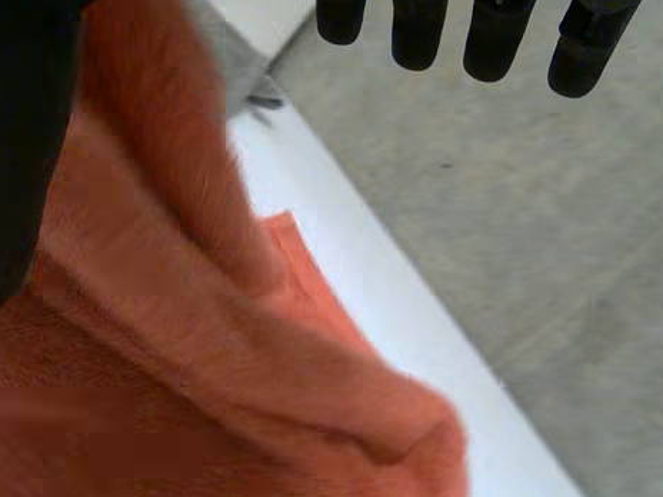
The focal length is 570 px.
what depth is the point at 456,17 at
Give it in meters. Leave out the unit.
Answer: 0.688
Distance of the point at 645,232 from the lens in meters? Leave out the unit.
Answer: 0.499
How far is the point at 456,17 away from the point at 359,60 in meters? Leave out the unit.
Answer: 0.141
ok so the point at 507,430 and the point at 359,60, which one is further away from the camera in this shot
Answer: point at 359,60
How far off is the point at 660,486 from whoever took this picture in meters? Leave out the unit.
Answer: 0.442
Can you tell me whether the point at 453,153 or the point at 642,106 is closer to the camera?
Answer: point at 642,106
